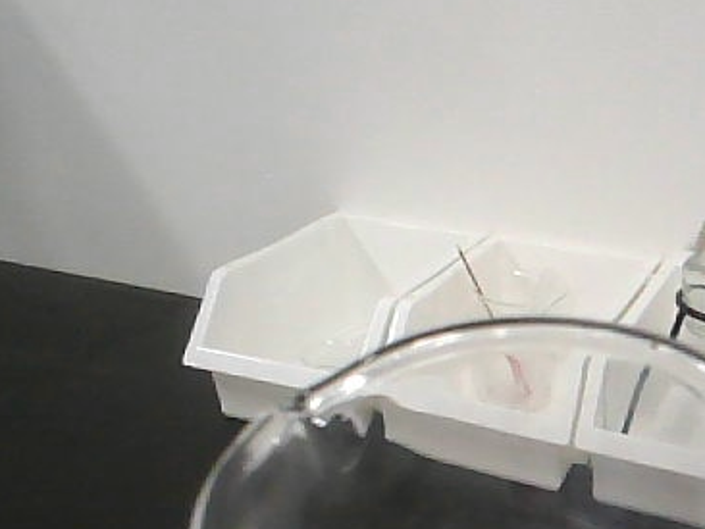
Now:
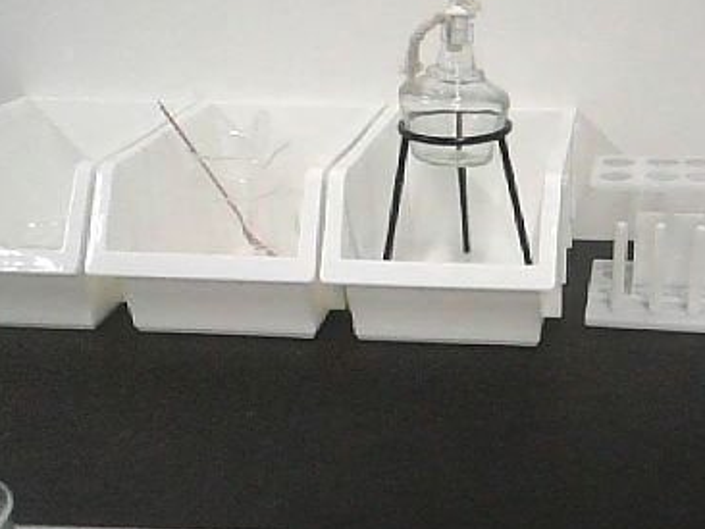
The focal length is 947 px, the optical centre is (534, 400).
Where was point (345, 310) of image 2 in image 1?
[586, 466]
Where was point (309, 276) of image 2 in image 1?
[564, 439]
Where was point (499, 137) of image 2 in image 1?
out of view
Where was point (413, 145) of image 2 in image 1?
[688, 319]
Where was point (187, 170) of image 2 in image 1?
[470, 306]
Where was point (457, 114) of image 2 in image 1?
out of view
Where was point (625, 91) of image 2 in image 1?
out of view
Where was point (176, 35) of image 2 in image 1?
[480, 177]
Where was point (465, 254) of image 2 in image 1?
out of view
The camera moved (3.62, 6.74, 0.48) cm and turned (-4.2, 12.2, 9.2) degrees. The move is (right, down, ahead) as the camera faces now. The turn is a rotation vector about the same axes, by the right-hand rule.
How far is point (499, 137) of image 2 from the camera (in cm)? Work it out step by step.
In image 1: out of view, so can't triangulate
Estimated depth ≈ 66.5 cm
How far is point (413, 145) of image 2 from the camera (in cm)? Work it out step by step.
In image 1: (688, 319)
Lens distortion: small
With the camera's turn undone = (688, 319) rotated by (4.2, -12.2, -9.2) degrees = (466, 242)
Disparity in y = 242 - 145 = 97 px
Pixels from centre = 242 - 400 = -158 px
Depth = (focal length * move down - pixels from centre * move ahead) / disparity = (947 * 6.74 - (-158) * 0.48) / 97 = (6382.78 - (-75.84)) / 97 = 6458.62 / 97 = 66.6 cm
